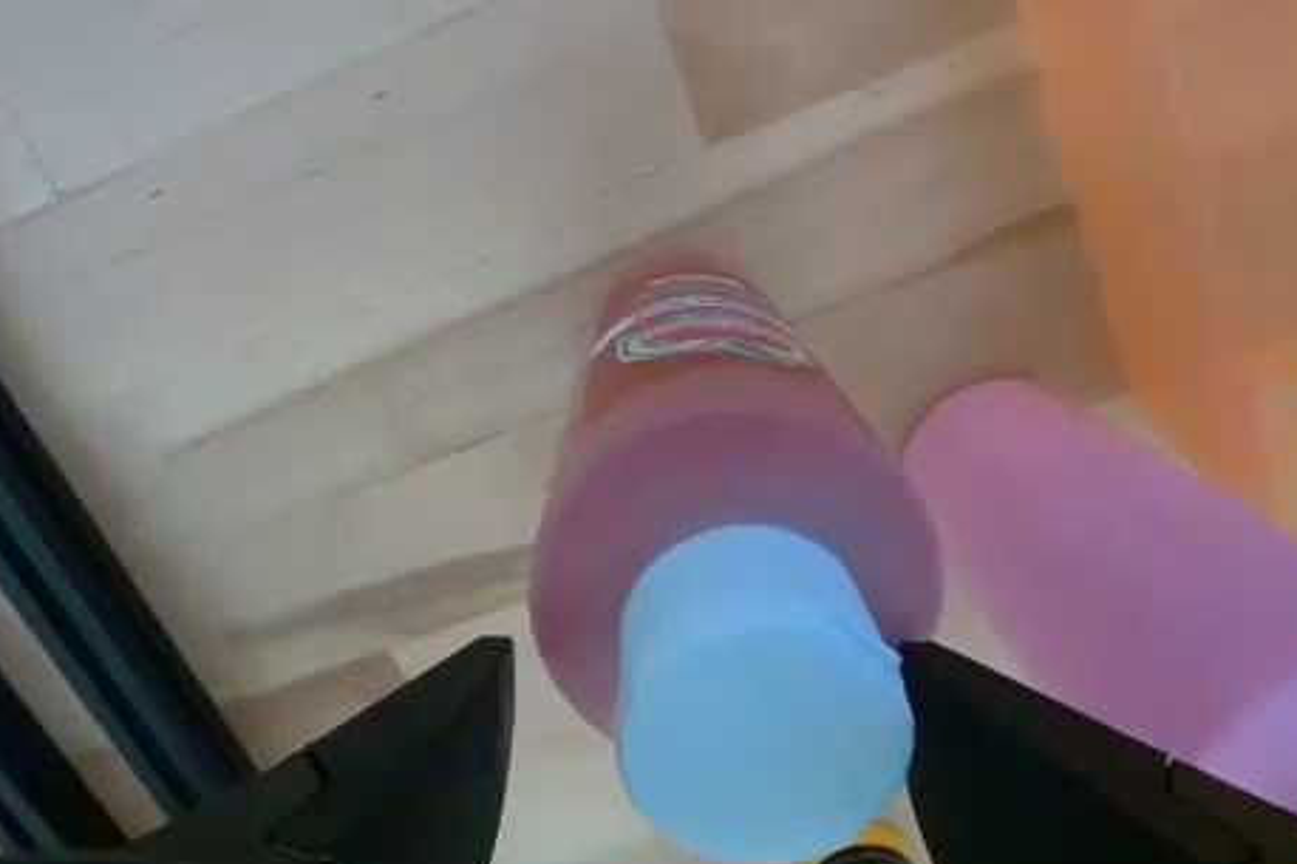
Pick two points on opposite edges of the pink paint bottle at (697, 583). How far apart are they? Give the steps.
Actual size ≈ 5.3 cm
Edge pixels: (556, 675), (892, 459)
Size in the image = √((892 − 556)² + (675 − 459)²) = 399 px
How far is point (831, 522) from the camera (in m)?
0.115
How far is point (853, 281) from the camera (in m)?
0.226
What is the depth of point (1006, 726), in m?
0.081
